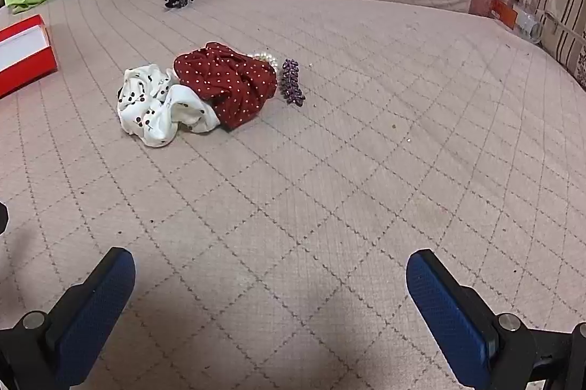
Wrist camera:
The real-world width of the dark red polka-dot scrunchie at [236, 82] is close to 0.074 m.
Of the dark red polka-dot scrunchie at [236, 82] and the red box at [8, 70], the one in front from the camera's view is the dark red polka-dot scrunchie.
